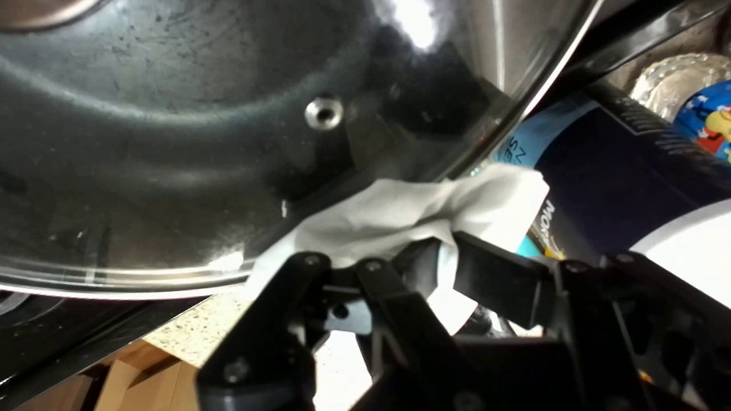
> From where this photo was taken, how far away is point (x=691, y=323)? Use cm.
Around 10.1 cm.
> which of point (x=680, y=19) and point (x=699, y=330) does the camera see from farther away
Looks like point (x=680, y=19).
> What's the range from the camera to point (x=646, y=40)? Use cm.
That's 19.4 cm.
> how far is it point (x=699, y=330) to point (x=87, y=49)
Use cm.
About 20.5 cm apart.
